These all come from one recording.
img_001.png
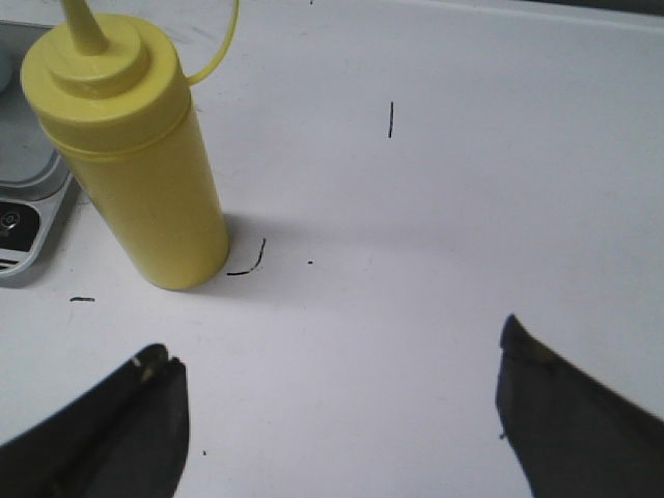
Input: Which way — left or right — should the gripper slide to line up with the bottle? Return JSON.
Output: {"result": "left"}
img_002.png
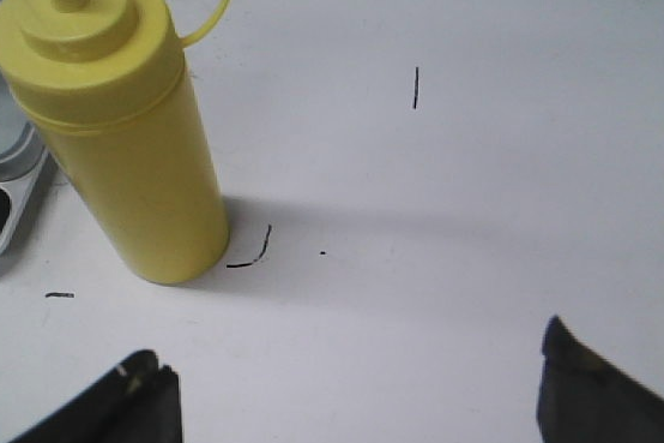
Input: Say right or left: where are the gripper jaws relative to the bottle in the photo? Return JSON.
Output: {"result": "right"}
